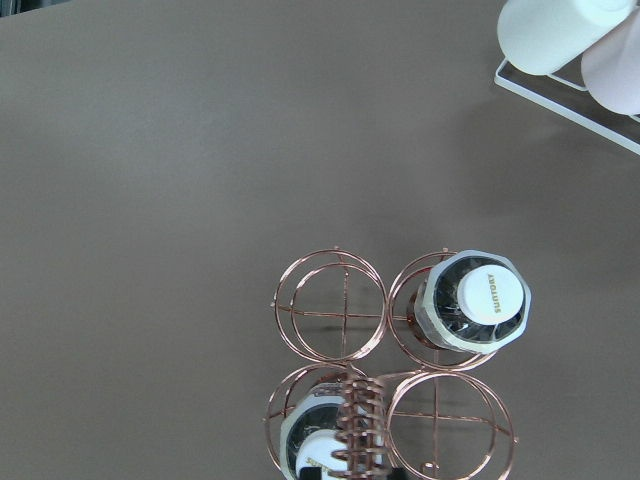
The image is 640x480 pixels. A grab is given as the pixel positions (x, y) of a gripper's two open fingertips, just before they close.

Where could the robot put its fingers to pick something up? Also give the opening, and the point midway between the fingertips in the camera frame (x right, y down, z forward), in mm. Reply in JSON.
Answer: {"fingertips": [[414, 300], [543, 313]], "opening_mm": 85, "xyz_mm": [109, 44, 323]}

